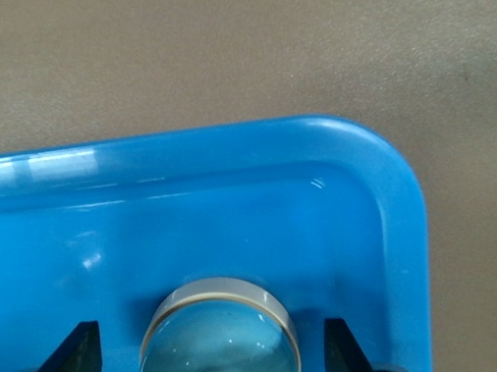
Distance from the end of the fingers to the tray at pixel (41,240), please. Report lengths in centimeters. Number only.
8.0

